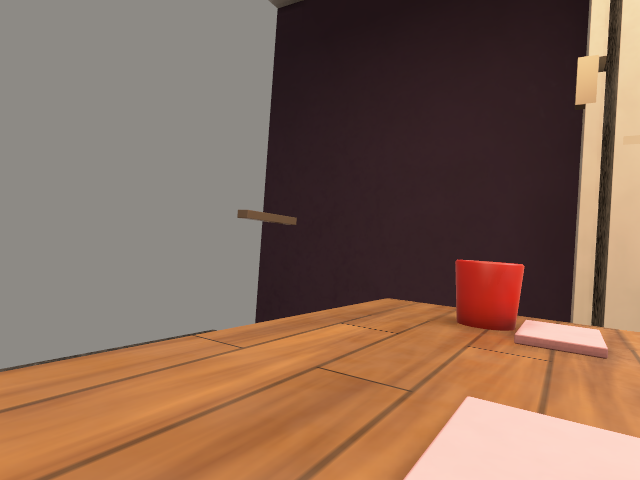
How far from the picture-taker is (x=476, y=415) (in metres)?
0.220

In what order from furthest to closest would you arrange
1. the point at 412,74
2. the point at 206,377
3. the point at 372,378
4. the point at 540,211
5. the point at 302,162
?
the point at 302,162
the point at 412,74
the point at 540,211
the point at 372,378
the point at 206,377

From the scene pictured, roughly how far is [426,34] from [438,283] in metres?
1.514

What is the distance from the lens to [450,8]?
7.835 feet

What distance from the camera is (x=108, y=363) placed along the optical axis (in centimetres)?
30.2

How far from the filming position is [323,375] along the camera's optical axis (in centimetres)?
30.8

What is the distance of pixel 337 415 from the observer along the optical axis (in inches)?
9.32

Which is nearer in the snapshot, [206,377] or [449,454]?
[449,454]

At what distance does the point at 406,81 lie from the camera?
2.511m

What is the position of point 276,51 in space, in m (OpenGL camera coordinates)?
(-0.333, 1.442, -3.078)

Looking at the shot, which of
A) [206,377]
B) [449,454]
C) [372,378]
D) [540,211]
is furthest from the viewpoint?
[540,211]

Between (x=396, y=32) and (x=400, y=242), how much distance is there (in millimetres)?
1340

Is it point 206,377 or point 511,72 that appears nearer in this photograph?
point 206,377

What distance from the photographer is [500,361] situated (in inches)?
15.23

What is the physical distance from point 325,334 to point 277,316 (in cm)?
255.6

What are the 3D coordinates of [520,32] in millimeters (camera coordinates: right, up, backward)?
(1087, 1125, -2181)

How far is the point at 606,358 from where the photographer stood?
427 mm

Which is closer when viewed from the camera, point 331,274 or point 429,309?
point 429,309

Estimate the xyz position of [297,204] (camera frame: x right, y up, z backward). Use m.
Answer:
(-0.162, 0.256, -2.903)

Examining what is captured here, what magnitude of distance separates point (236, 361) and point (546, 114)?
2.290 meters

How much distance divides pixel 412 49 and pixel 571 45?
860 millimetres

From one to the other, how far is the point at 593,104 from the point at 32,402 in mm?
1590

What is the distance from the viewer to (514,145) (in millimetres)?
2168
